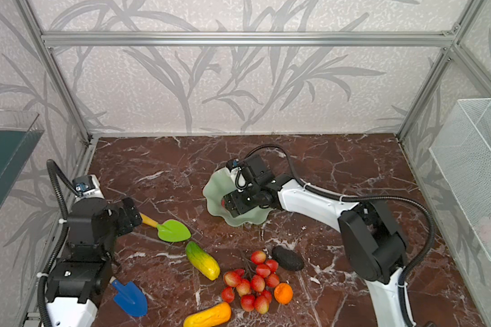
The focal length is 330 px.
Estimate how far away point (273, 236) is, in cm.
97.9
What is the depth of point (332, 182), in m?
1.109
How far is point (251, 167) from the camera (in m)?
0.794
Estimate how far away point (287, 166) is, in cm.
115.0
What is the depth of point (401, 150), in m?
1.231
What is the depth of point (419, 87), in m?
1.129
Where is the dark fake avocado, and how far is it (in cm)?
(289, 259), 88.3 cm
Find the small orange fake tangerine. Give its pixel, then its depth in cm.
(283, 293), 83.5 cm
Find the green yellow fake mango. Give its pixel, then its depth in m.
(203, 262), 0.882 m
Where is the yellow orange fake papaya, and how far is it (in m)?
(203, 320), 0.792 m
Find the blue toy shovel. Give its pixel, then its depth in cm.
(129, 295), 85.7 cm
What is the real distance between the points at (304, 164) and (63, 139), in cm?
83.6
